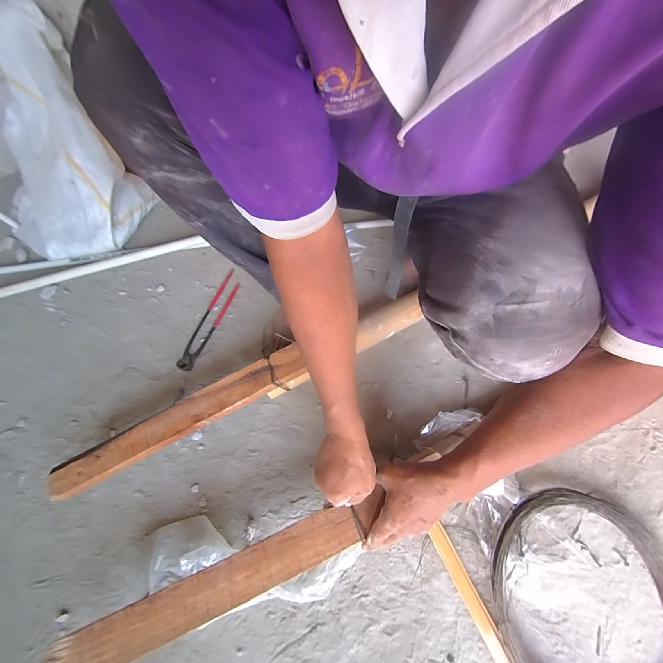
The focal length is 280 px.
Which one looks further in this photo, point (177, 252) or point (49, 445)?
point (177, 252)

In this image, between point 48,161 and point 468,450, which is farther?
point 48,161

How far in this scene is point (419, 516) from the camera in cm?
34.7

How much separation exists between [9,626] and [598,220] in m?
0.930

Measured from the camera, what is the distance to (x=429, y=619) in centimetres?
43.3

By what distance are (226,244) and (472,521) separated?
596 mm

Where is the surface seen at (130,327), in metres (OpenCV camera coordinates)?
(-0.467, -0.009, 0.648)

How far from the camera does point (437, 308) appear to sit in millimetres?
283

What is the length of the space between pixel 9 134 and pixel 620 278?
3.871ft

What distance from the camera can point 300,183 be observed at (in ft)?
0.726

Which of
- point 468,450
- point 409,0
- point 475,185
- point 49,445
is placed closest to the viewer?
point 409,0

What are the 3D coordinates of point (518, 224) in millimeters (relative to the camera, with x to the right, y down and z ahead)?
(167, -96, 249)

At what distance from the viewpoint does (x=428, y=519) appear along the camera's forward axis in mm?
348

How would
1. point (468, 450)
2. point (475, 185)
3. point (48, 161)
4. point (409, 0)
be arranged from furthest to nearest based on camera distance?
1. point (48, 161)
2. point (468, 450)
3. point (475, 185)
4. point (409, 0)

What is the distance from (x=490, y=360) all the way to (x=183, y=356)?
585 millimetres

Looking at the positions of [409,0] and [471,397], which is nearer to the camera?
[409,0]

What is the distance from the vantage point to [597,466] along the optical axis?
1.693 feet

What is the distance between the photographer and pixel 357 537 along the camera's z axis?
0.392 m

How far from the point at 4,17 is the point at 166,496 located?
0.958 metres

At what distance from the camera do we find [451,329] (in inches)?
11.09

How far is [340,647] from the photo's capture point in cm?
42.4

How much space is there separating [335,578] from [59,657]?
357 millimetres

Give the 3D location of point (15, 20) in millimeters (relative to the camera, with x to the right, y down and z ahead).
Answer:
(-607, -598, 535)
